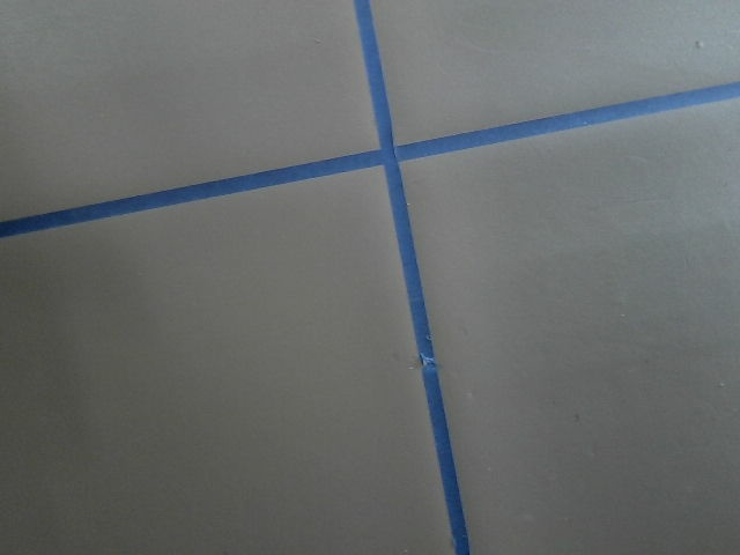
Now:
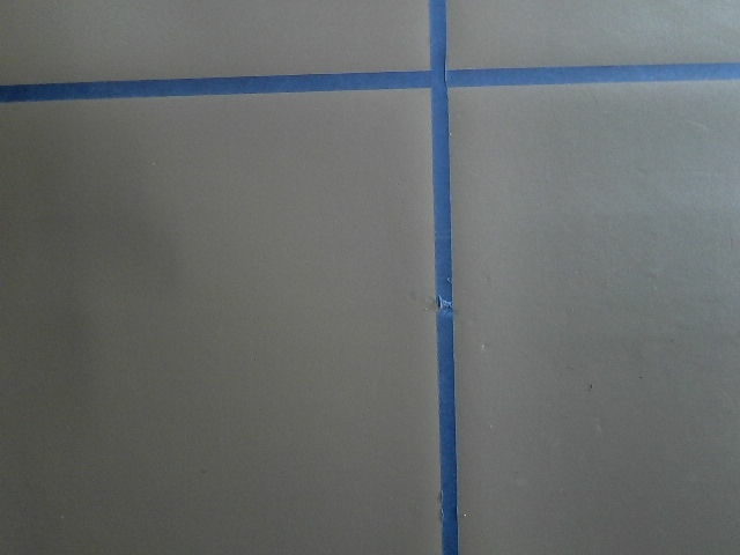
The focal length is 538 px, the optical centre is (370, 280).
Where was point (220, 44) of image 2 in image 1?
[184, 155]
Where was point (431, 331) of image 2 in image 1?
[420, 388]
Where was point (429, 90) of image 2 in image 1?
[382, 167]
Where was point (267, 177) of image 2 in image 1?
[245, 269]
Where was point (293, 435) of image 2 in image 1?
[305, 505]
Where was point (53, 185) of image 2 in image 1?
[50, 307]
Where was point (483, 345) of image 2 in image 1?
[470, 393]
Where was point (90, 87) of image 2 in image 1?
[71, 213]
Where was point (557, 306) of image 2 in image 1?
[534, 347]
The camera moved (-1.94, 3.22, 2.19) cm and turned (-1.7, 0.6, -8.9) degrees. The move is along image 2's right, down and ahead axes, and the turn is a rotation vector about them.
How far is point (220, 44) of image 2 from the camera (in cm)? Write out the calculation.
Match in image 1: (184, 155)
Lens distortion: small
With the camera's turn undone = (184, 155) rotated by (1.7, -0.6, 8.9) degrees = (199, 110)
Shift in y = 110 - 44 = 66 px
Pixels from centre = 110 - 280 = -170 px
Depth = (focal length × move down - pixels from centre × move ahead) / shift = (538 × 3.22 - (-170) × 2.19) / 66 = (1732.36 - (-372.3)) / 66 = 2104.66 / 66 = 31.9 cm
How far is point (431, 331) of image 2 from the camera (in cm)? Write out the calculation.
Match in image 1: (420, 388)
Lens distortion: small
With the camera's turn undone = (420, 388) rotated by (1.7, -0.6, 8.9) degrees = (398, 377)
Shift in y = 377 - 331 = 46 px
Pixels from centre = 377 - 280 = 97 px
Depth = (focal length × move down - pixels from centre × move ahead) / shift = (538 × 3.22 - 97 × 2.19) / 46 = (1732.36 - 212.43) / 46 = 1519.93 / 46 = 33.0 cm
